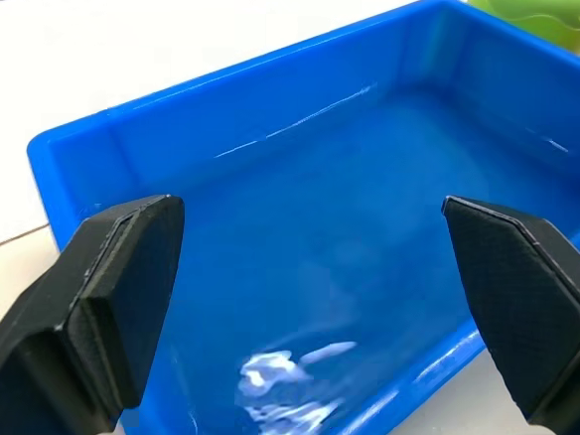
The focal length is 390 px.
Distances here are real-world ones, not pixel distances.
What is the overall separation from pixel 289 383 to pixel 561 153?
22.8 cm

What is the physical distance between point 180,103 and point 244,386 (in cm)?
15.3

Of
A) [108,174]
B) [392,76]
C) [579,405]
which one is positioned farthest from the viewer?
[392,76]

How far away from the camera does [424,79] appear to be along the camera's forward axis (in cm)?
31.1

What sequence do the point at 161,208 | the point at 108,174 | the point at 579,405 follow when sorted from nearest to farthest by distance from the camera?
the point at 579,405 < the point at 161,208 < the point at 108,174

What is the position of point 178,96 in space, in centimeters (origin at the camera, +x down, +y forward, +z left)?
(-6.7, 21.6, 6.2)

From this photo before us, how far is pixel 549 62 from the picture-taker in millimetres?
246

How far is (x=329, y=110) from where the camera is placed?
0.911ft

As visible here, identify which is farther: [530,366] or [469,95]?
[469,95]

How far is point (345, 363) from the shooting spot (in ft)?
0.60

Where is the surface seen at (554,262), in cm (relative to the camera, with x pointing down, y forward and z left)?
(0.8, 6.3, -4.4)

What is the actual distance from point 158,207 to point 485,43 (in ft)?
0.93

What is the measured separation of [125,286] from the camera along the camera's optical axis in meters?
0.06

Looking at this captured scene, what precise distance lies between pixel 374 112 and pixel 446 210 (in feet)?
0.71

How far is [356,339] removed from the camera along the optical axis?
191mm

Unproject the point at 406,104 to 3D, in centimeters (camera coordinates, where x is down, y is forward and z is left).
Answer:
(-8.9, 30.3, -9.2)

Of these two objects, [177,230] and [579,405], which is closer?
[579,405]

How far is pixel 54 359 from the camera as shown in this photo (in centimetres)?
5.6

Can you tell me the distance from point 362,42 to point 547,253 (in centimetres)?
23.8

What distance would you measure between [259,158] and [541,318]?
21.9cm

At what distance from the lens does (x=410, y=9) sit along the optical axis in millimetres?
275

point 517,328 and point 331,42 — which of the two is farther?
point 331,42

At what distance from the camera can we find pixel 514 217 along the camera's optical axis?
2.90 inches
